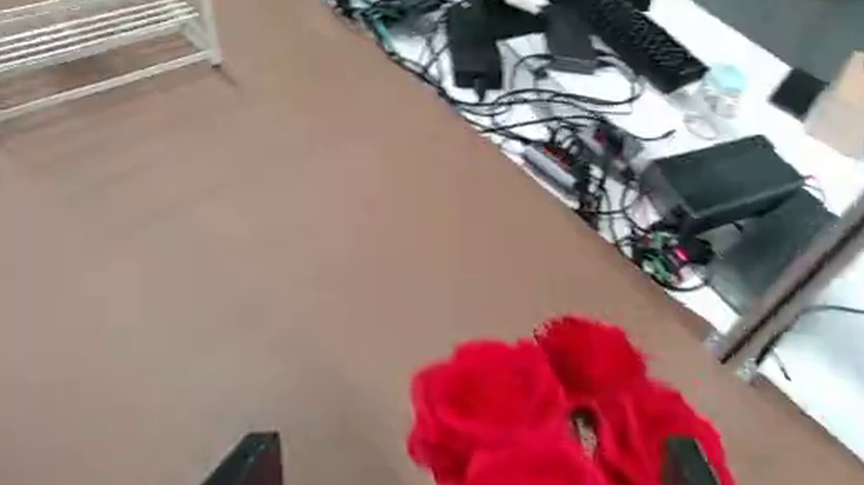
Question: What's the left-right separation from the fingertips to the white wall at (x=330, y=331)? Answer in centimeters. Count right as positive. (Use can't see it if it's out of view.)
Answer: can't see it

